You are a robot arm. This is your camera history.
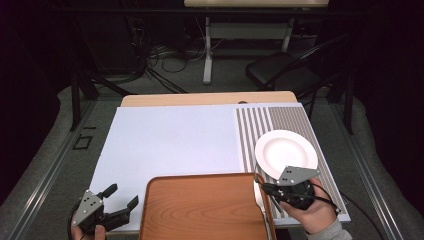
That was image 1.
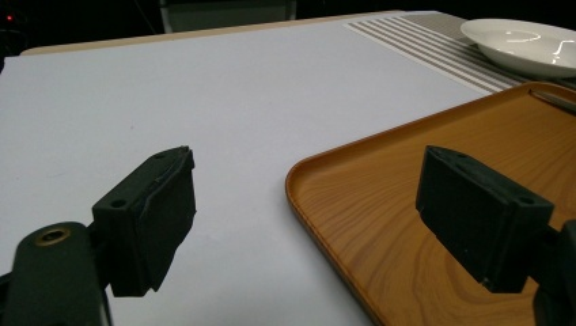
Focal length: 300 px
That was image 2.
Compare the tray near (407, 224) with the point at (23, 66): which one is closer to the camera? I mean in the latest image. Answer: The tray near (407, 224).
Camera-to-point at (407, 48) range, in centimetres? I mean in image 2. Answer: 46.7 centimeters.
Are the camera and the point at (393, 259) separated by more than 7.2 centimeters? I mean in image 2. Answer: Yep.
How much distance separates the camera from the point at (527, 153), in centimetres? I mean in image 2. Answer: 26.5 centimeters.
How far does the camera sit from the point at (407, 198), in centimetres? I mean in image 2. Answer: 21.3 centimeters.
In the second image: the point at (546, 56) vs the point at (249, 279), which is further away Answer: The point at (546, 56).
